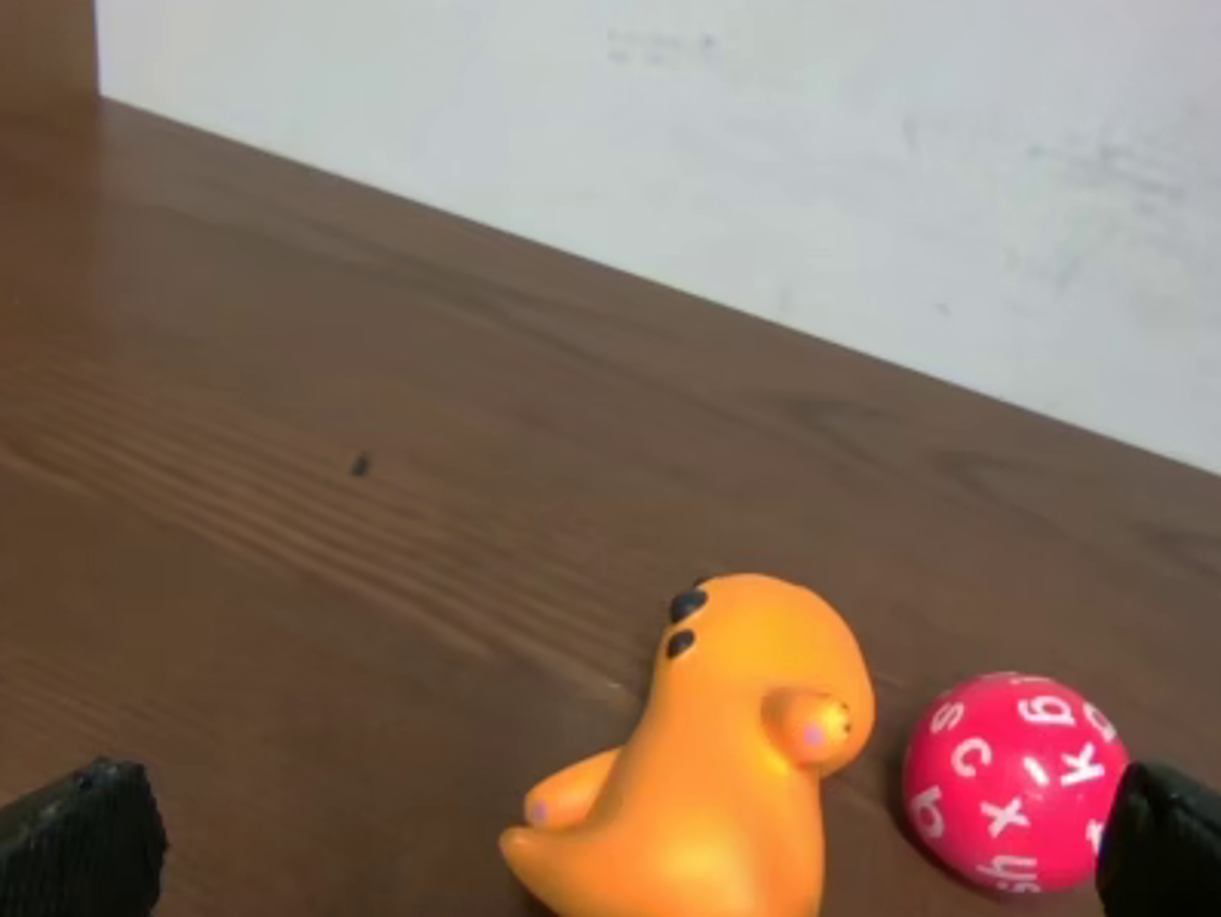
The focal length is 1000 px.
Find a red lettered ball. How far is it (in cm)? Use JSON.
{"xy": [1020, 759], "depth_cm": 28.2}
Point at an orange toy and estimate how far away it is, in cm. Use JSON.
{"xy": [673, 844], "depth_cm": 22.1}
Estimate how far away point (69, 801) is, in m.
0.082
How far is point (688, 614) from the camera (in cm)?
29.5
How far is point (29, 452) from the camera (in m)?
0.372
